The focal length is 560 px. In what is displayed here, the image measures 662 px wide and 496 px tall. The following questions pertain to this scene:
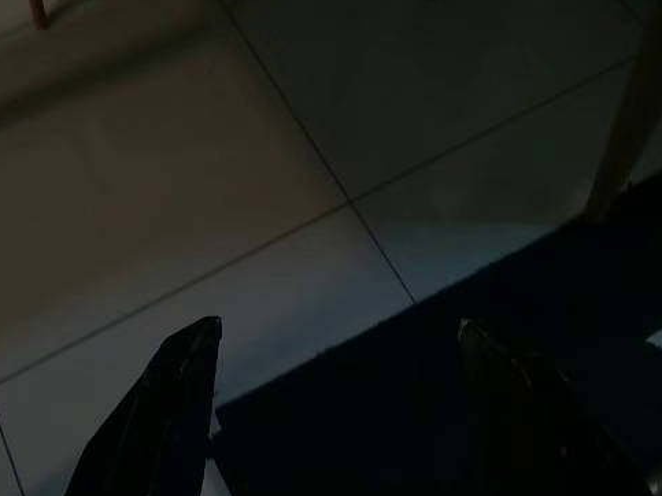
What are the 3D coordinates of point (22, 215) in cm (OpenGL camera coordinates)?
(-47.4, 4.9, -82.6)

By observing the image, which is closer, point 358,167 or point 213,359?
point 213,359

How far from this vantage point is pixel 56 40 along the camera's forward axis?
940mm

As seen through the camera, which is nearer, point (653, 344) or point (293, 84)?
point (653, 344)

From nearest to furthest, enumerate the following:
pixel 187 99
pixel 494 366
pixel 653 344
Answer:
pixel 494 366 < pixel 653 344 < pixel 187 99

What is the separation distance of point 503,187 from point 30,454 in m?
0.774

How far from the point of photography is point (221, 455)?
2.320ft

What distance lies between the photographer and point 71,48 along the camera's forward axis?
36.75 inches

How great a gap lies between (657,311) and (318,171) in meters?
0.518

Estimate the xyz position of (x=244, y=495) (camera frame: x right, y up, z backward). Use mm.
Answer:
(-110, -315, -688)

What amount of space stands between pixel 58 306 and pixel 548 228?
2.392ft

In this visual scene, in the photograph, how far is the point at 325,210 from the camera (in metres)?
0.848

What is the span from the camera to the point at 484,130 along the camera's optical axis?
0.900 m

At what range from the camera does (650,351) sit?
766 mm

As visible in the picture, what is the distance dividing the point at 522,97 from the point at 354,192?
319 millimetres

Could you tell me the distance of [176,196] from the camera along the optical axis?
2.776 ft

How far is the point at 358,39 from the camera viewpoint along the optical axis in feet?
3.134

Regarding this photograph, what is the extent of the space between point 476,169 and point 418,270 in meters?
0.191

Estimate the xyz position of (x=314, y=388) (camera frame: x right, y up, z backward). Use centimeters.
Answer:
(-2.3, -19.1, -74.8)

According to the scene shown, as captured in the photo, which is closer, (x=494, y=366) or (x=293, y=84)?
(x=494, y=366)

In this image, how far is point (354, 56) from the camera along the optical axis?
3.095ft

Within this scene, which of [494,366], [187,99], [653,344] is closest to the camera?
[494,366]

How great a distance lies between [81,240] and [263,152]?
1.013ft
